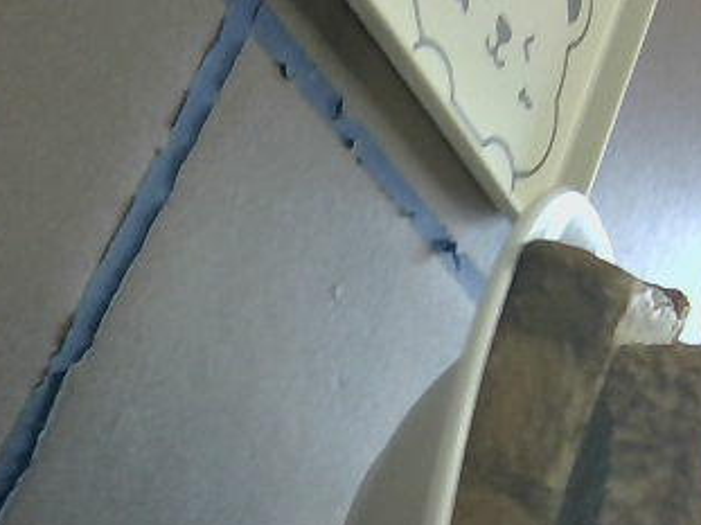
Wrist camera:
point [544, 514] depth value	0.161 meters.
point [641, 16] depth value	0.448 meters.
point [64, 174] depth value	0.231 meters.
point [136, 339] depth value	0.253 meters.
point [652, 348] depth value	0.171 meters.
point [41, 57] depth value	0.224 meters.
